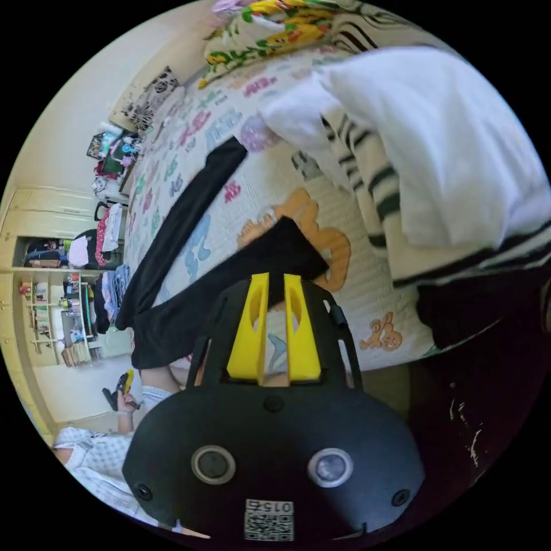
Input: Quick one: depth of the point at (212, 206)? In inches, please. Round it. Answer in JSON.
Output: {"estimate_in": 12}
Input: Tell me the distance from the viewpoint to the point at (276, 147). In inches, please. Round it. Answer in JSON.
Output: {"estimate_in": 9}
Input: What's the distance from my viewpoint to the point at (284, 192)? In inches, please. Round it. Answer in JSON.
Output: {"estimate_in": 9}
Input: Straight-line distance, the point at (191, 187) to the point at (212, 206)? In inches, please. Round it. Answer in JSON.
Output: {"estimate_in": 4}
